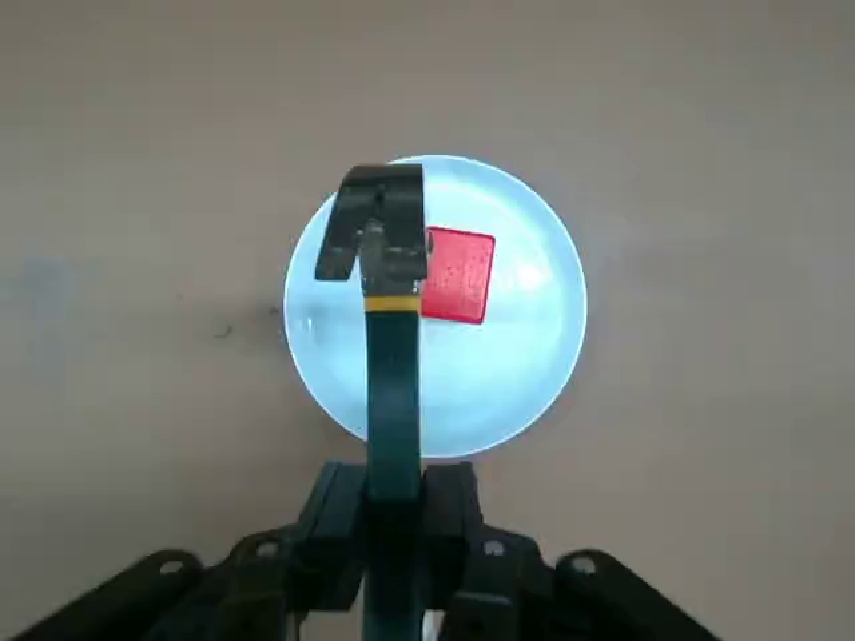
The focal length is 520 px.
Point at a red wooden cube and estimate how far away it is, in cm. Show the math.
Position in the image: (460, 275)
Edge pixels: (450, 321), (462, 231)
Size in the image = √((462 - 450)² + (321 - 231)²) = 91 px
Real size ≈ 5.0 cm
Distance from the camera = focal length · real size / size in the image = 520 · 5.0 / 91 = 28.6 cm
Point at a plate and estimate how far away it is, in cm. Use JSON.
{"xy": [523, 359], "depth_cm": 32.9}
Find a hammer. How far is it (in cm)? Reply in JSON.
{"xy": [392, 359], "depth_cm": 12.2}
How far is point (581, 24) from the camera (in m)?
0.322
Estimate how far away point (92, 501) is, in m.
0.336
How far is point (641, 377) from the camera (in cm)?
33.6
